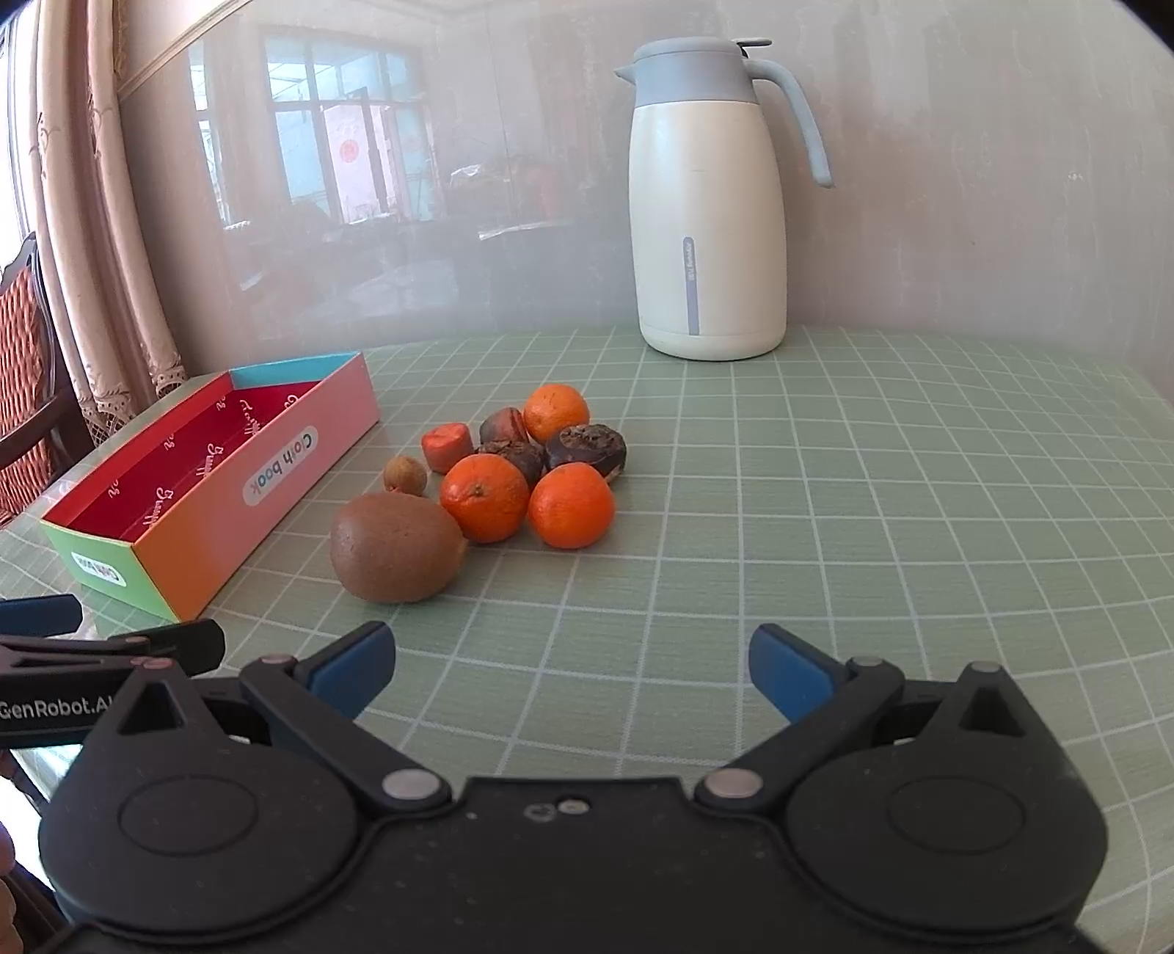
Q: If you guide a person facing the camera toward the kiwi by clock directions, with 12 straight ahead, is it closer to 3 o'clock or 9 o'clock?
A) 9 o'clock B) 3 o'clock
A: B
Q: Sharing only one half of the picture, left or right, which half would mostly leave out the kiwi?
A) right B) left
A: A
